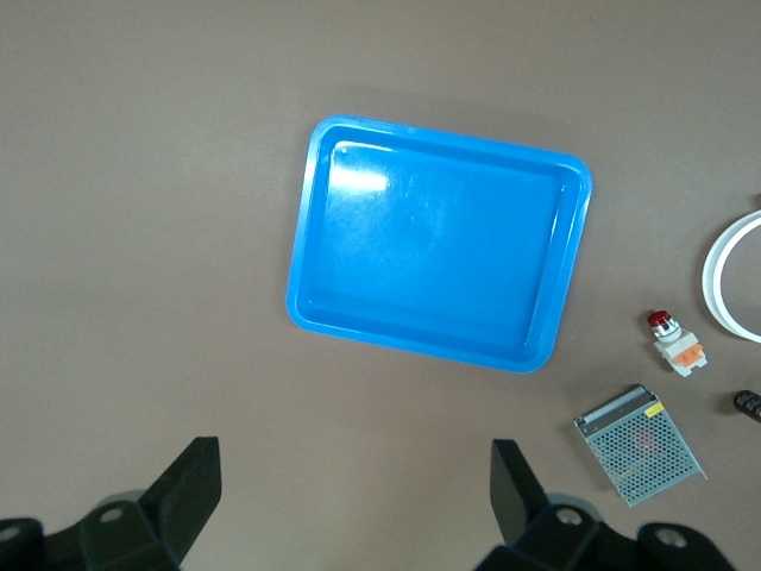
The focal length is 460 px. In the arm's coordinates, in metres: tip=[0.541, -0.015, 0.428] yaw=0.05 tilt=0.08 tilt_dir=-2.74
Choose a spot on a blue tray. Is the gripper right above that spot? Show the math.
Blue tray: pixel (436, 244)
Going straight down, the gripper lands at: (401, 300)
Error right in the image ≈ 0.046 m
Error up in the image ≈ 0.070 m
Image right, in the arm's axes = (cos(yaw), sin(yaw)) = (cos(0.05), sin(0.05)) = (0.999, 0.050)
Image up, in the arm's axes = (-sin(yaw), cos(yaw)) = (-0.050, 0.999)
Move = error right · image right + error up · image up = 0.046 · (0.999, 0.050) + 0.070 · (-0.050, 0.999) = (0.042, 0.072) m
New position = tip + move = (0.541, -0.015) + (0.042, 0.072) = (0.583, 0.057) m
Distance to move = √(0.042² + 0.072²) = 0.083 m
Lined up (within 0.02 m)? 0.083 ≥ 0.02, so no
